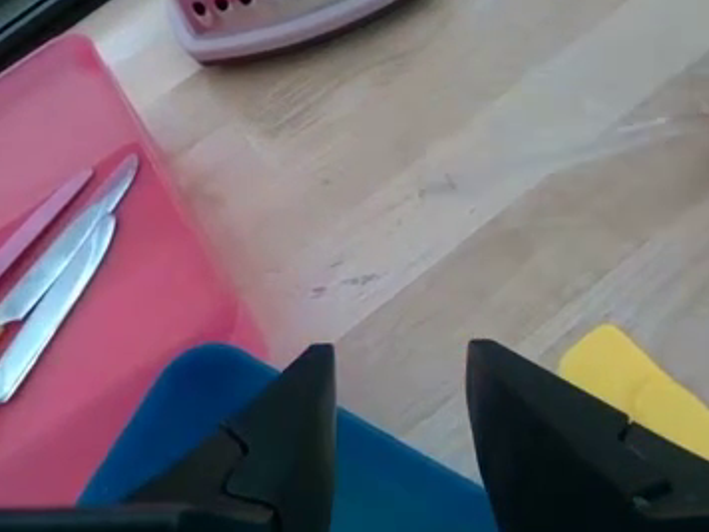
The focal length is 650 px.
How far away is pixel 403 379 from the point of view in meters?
0.25

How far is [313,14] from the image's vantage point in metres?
0.32

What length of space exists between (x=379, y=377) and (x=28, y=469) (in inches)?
5.09

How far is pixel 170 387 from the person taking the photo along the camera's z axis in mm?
194

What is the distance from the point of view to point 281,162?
31.1cm

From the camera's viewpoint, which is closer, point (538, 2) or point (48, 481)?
point (48, 481)

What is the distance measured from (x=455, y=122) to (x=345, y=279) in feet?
0.29

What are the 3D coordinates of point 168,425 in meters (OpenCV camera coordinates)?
(-0.056, 0.048, 0.194)

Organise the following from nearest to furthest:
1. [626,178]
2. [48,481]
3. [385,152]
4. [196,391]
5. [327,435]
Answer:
[327,435] → [196,391] → [48,481] → [626,178] → [385,152]

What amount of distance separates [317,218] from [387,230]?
3.3 cm

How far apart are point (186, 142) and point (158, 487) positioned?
0.29m

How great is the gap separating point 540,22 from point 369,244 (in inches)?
5.47

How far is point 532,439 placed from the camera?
7.9cm

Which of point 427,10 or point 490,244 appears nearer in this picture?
point 490,244

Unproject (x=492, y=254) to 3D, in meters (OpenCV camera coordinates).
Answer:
(0.055, -0.005, 0.261)

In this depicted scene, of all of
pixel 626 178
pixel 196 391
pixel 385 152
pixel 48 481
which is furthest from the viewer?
pixel 385 152

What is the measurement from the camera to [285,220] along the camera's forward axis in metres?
0.29

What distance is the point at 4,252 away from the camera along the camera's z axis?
32.3 centimetres

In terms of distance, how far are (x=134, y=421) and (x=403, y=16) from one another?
0.805ft

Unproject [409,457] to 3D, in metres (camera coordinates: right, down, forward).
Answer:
(0.018, 0.063, 0.213)

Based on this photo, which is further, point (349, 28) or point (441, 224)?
point (349, 28)

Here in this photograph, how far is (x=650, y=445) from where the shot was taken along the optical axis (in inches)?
2.76

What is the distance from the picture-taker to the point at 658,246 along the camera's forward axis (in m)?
0.24
